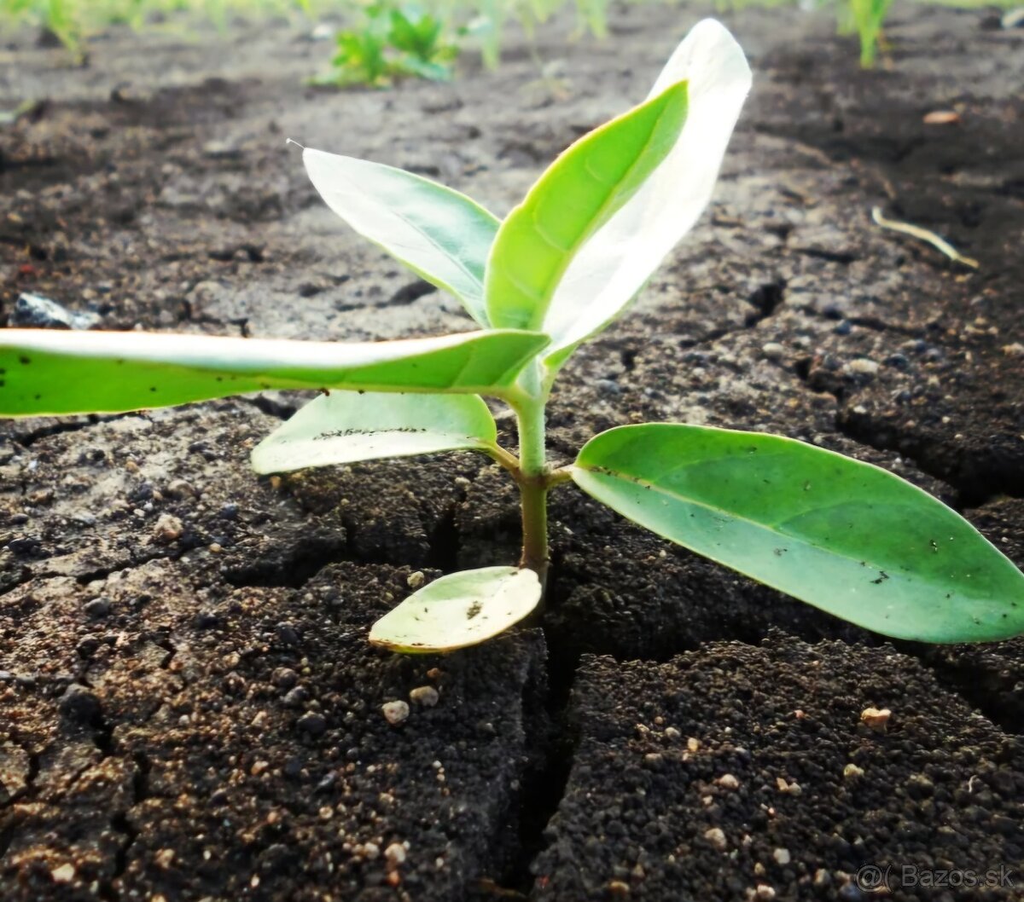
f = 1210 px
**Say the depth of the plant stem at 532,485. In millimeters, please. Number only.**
191

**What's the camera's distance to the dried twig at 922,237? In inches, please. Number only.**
12.6

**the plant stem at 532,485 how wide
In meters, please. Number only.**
0.004

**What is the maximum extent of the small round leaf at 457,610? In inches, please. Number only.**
1.1

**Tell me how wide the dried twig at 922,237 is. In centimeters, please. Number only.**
0.3

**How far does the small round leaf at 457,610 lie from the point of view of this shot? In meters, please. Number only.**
0.182

